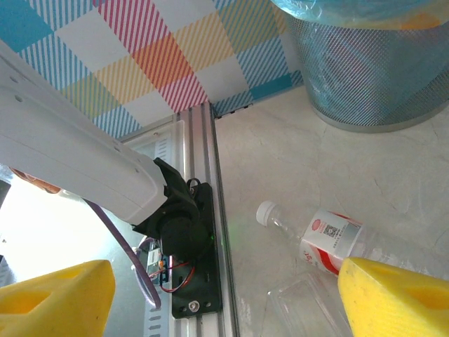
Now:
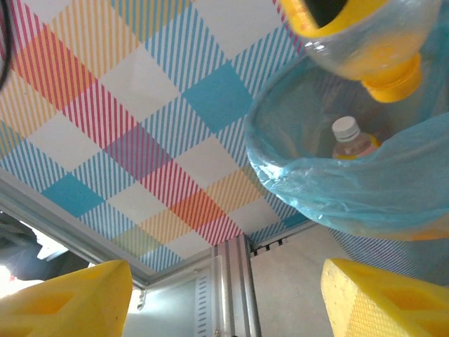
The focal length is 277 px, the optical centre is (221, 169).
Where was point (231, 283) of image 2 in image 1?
[193, 143]
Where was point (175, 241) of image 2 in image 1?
[134, 101]
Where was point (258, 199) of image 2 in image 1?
[230, 58]
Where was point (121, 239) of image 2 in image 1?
[73, 92]
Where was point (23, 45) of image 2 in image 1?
out of view
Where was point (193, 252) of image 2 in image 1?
[154, 119]
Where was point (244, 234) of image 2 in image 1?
[209, 101]
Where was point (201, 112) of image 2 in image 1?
out of view
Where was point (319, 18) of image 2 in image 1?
out of view
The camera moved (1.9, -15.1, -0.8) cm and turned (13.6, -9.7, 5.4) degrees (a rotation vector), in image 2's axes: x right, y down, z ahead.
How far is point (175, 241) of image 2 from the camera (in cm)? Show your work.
Same point in image 1: (134, 101)
Lens distortion: small
Corrected for the turn = (134, 101) rotated by (-13.6, 9.7, -5.4) degrees = (182, 175)
Disparity in y = 175 - 241 = -66 px
Pixels from centre = 175 - 169 = 6 px
Depth = (focal length · move down - pixels from centre · move ahead) / disparity = (277 · (-15.1) - 6 · (-0.8)) / (-66) = (-4182.7 - (-4.8)) / (-66) = -4177.9 / (-66) = 63.3 cm
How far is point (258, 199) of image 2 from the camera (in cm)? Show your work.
Same point in image 1: (230, 58)
Lens distortion: small
Corrected for the turn = (230, 58) rotated by (-13.6, 9.7, -5.4) degrees = (269, 125)
Disparity in y = 125 - 199 = -74 px
Pixels from centre = 125 - 169 = -44 px
Depth = (focal length · move down - pixels from centre · move ahead) / disparity = (277 · (-15.1) - (-44) · (-0.8)) / (-74) = (-4182.7 - 35.2) / (-74) = -4217.9 / (-74) = 57.0 cm
